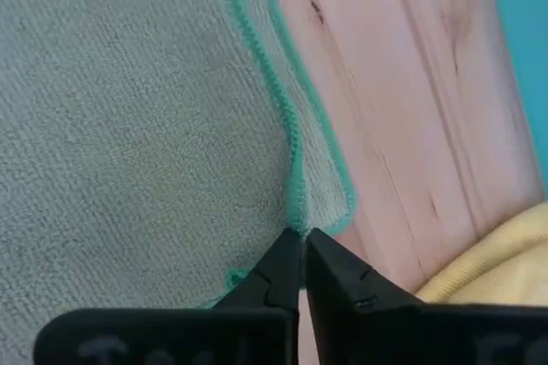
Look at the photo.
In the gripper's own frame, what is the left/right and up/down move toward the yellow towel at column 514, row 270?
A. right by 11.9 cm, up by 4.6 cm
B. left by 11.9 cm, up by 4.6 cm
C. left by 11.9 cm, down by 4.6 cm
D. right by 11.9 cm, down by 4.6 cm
D

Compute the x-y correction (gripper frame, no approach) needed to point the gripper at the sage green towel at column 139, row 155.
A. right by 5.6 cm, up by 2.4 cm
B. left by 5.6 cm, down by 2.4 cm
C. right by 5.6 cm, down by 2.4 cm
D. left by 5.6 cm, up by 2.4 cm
D

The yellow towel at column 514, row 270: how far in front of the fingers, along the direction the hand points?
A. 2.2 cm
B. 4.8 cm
B

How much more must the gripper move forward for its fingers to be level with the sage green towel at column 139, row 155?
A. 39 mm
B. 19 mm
B

